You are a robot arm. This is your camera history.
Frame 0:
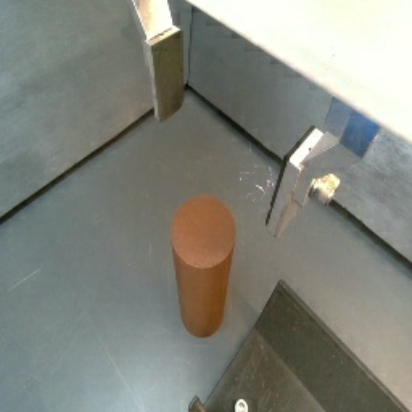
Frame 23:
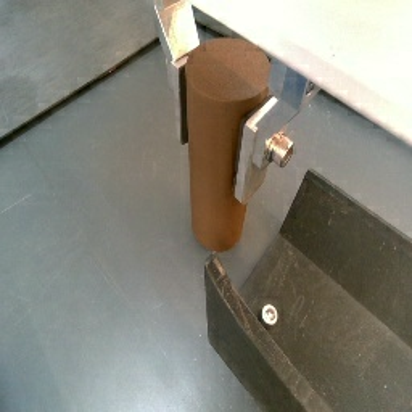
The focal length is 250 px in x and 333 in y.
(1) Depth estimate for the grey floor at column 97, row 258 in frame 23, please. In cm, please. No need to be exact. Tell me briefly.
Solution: Estimated at 19 centimetres.
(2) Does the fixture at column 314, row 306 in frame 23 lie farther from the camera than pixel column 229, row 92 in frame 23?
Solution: yes
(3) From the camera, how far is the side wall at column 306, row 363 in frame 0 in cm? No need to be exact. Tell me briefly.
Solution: Around 20 centimetres.
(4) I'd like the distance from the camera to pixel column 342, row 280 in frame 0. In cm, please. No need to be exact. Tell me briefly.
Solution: 25 centimetres, roughly.
